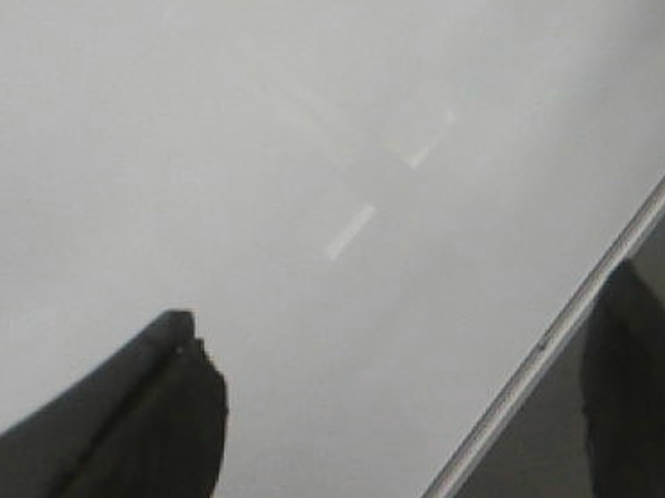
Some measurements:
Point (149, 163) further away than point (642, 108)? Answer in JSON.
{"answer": false}
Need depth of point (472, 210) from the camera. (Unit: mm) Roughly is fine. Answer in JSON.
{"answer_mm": 403}
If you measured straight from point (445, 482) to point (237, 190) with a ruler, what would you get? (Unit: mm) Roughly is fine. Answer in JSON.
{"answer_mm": 198}
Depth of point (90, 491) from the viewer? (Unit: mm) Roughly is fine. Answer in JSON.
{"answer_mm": 81}
